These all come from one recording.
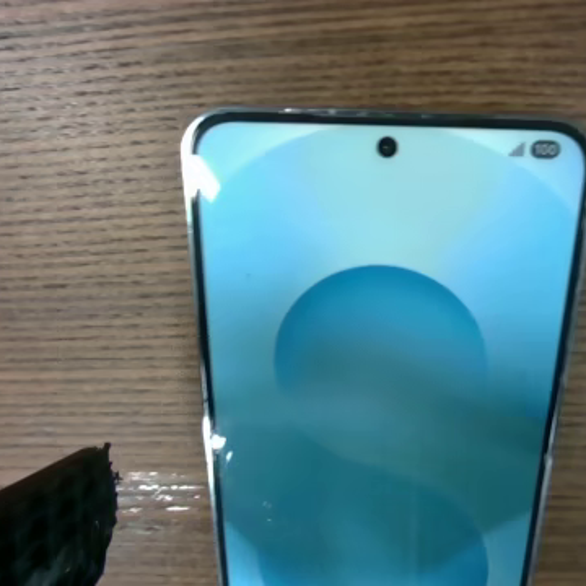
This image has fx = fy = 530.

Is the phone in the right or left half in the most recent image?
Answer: Right.
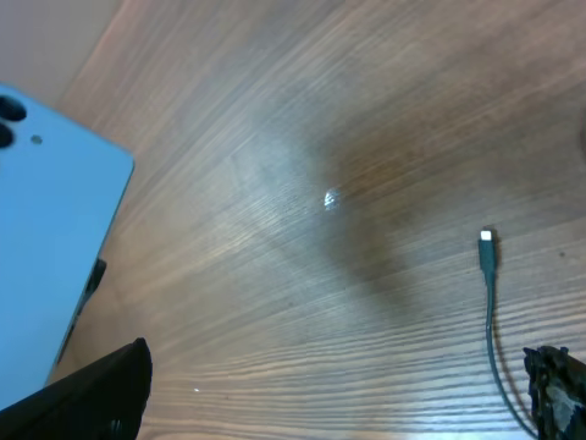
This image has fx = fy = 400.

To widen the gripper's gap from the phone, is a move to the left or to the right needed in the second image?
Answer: Right.
